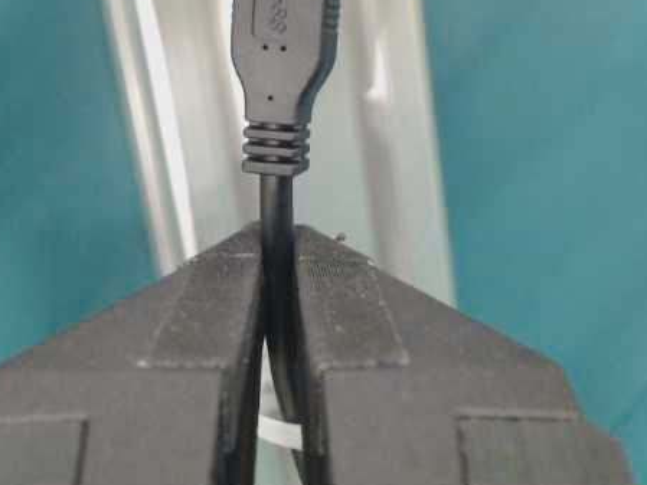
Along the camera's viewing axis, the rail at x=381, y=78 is 20.1 centimeters out.
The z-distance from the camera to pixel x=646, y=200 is 27.2 centimeters.
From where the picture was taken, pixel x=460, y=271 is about 24.9 centimeters away.
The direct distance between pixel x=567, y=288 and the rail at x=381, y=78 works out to 9.8 centimeters.
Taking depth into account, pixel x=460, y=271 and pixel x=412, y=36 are 7.2 centimeters apart.
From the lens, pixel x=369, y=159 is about 20.4 centimeters away.
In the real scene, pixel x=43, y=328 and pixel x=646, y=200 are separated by 17.1 centimeters, point to point.
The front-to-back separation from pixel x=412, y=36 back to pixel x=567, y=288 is 6.4 centimeters.
